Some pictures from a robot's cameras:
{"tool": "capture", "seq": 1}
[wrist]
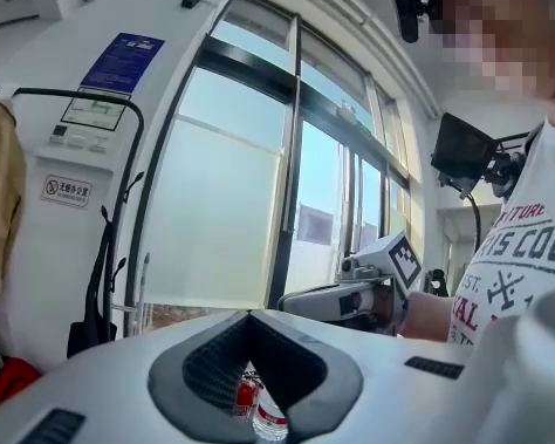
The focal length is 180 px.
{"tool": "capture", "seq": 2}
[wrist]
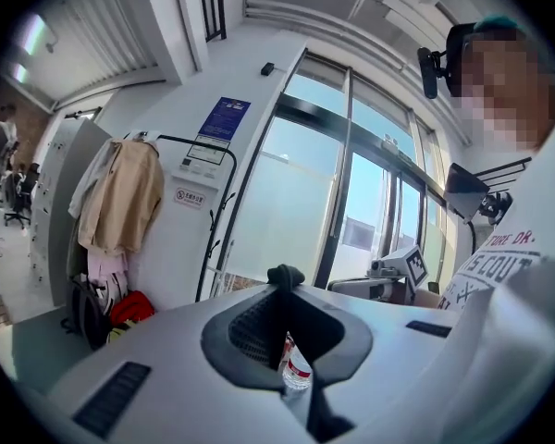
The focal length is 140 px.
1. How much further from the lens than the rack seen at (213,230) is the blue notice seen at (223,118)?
0.8 feet
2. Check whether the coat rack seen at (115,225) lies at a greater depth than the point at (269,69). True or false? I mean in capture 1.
false
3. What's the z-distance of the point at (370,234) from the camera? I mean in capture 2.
4.8 feet
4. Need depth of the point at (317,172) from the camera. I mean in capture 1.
5.4 feet
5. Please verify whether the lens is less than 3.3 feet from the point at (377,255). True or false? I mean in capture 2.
false
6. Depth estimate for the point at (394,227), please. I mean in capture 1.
7.9 feet
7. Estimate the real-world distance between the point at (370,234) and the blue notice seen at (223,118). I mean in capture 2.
6.4 feet
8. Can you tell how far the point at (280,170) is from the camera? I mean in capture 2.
4.7 feet
